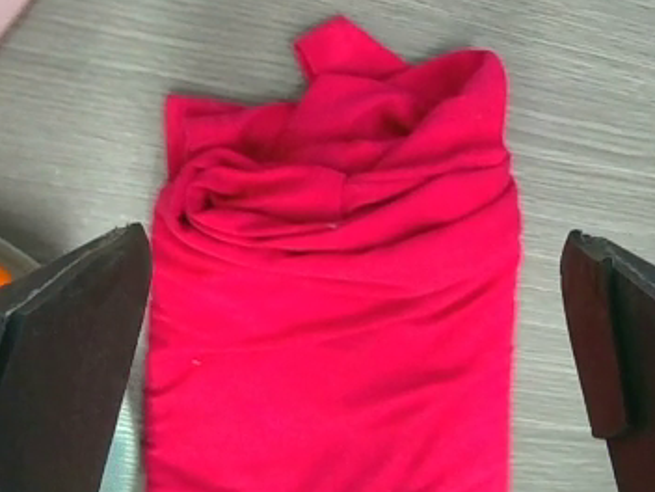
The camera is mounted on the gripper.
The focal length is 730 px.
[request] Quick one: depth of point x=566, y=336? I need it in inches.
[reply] 14.5 inches
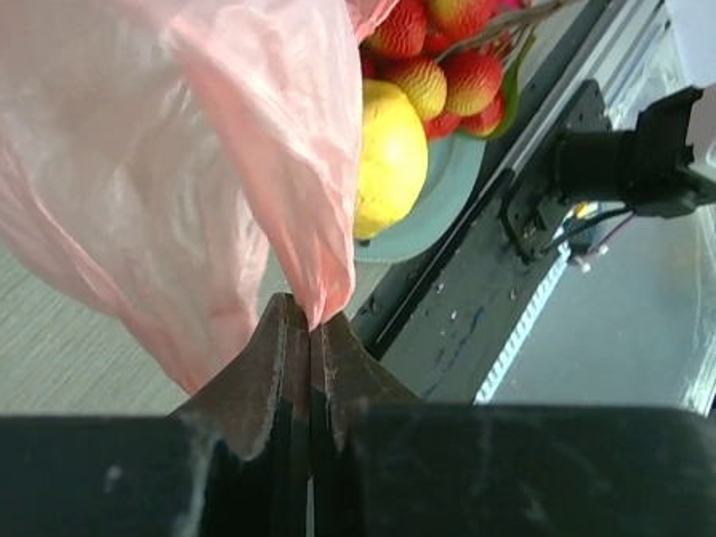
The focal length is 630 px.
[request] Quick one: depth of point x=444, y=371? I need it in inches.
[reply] 19.2 inches
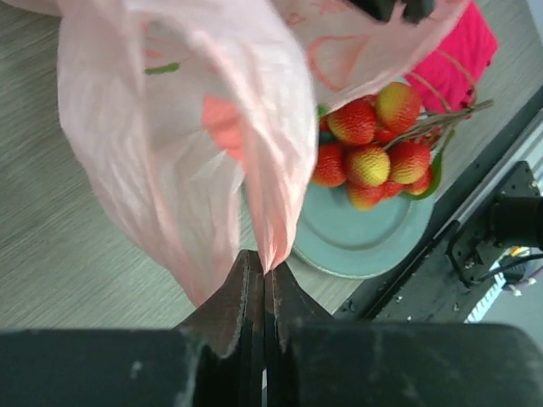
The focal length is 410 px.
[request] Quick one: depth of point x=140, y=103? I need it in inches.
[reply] 6.1 inches
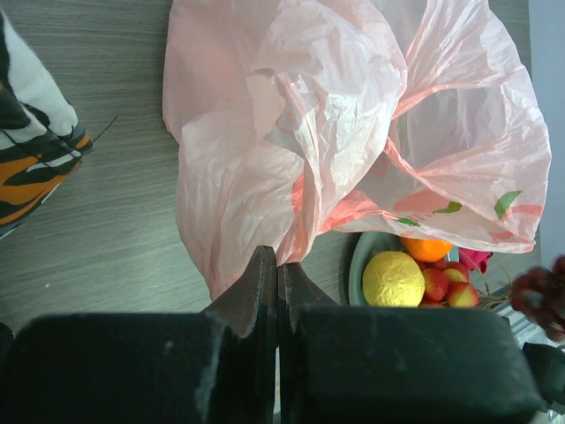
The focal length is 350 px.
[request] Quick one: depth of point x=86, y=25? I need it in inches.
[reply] 11.6 inches
